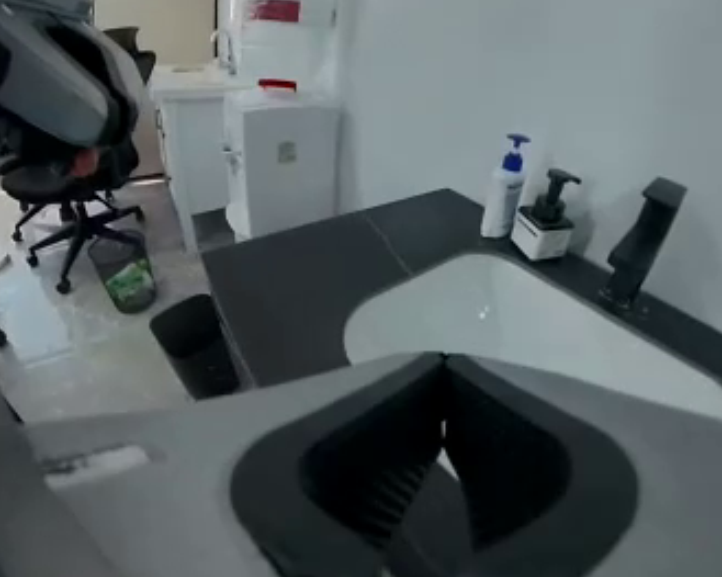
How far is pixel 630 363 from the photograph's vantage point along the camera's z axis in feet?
1.157

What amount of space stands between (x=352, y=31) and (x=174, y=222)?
160.6 cm

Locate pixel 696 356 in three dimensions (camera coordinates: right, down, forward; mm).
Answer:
(401, 120, 297)

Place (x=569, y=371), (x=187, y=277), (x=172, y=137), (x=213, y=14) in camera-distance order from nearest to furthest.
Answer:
(x=569, y=371) → (x=172, y=137) → (x=187, y=277) → (x=213, y=14)

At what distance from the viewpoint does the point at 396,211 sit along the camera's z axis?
567 millimetres

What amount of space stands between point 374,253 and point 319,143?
0.602 meters

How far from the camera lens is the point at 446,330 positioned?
1.542 feet

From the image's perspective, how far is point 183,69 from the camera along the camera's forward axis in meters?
1.729

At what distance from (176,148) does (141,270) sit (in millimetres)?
549

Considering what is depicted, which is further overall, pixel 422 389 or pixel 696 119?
pixel 696 119

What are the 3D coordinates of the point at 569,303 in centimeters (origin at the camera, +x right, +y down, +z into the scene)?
(28.3, 3.6, 41.1)

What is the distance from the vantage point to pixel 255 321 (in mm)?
371

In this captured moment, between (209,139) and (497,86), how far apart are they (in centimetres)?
139.5

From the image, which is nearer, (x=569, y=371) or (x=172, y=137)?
(x=569, y=371)

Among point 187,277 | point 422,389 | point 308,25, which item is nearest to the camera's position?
point 422,389

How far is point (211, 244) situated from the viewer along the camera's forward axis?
1772 millimetres

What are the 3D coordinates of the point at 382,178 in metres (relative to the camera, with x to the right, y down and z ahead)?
(0.051, -0.285, 0.844)

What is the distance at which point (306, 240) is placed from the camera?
49.1 cm

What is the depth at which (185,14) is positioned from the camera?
6.497 feet

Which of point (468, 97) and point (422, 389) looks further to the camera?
point (468, 97)

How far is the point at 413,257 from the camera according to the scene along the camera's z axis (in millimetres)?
469

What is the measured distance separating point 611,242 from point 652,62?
10.95 inches

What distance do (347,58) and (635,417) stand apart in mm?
989
